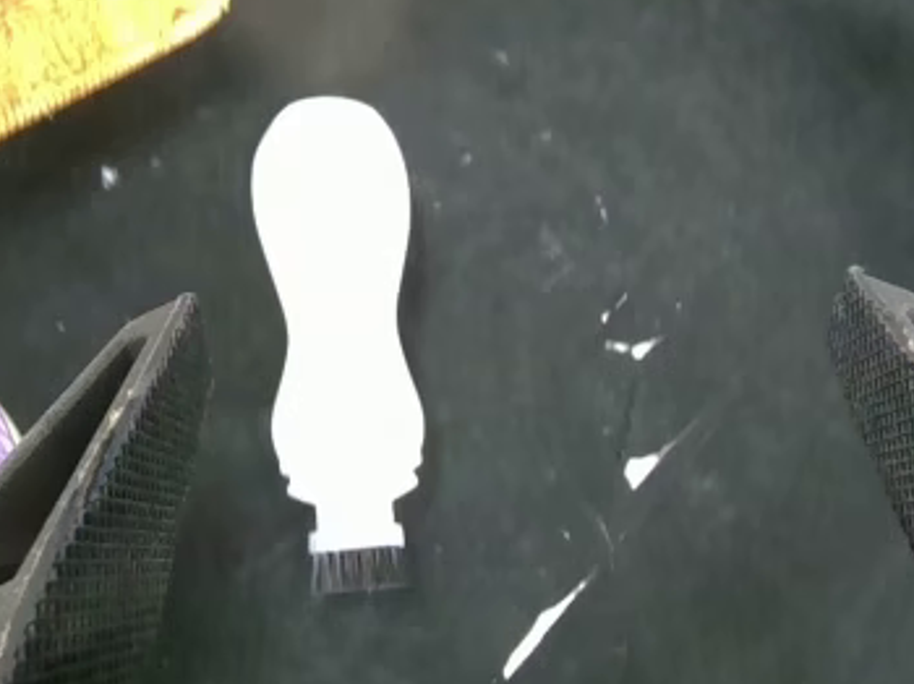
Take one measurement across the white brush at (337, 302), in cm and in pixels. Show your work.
Physical size ~ 15.0 cm
Opposite edges: (325, 97), (354, 592)
Apparent size = sqrt((354 - 325)**2 + (592 - 97)**2) = 496 px
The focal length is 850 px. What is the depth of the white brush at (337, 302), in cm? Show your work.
Depth = focal length * physical size / apparent size = 850 * 15.0 / 496 = 25.7 cm
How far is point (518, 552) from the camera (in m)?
0.26
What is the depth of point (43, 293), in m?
0.25
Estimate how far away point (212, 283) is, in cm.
26.3
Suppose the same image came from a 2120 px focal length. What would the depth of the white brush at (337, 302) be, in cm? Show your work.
Depth = focal length * physical size / apparent size = 2120 * 15.0 / 496 = 64.1 cm
